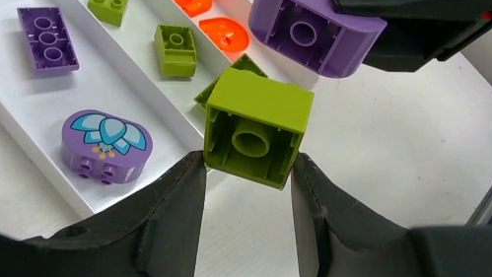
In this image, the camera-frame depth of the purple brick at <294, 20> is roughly 18.7 cm.
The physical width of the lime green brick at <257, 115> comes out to 3.3 cm.
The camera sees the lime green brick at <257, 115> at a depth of 12.1 cm.
